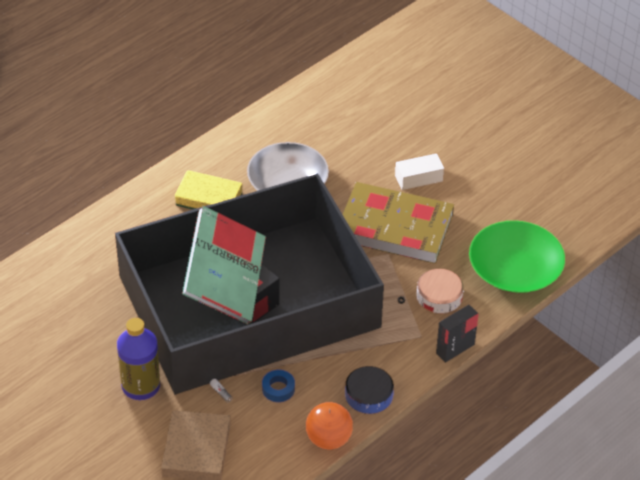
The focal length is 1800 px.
Q1. how far is the box at <457, 333> from the bottle at <138, 361> in real life
A1. Roughly 0.56m.

Q2. how far is the book at <398, 221> from the sponge at <205, 190> in real life
A2. Roughly 0.38m.

Q3. how far is the spot at pixel <171, 364> from the spot at pixel <336, 214> in real life
A3. Roughly 0.44m.

Q4. how far is the spot at pixel <385, 230> from the spot at pixel <225, 415> in real life
A4. Roughly 0.52m.

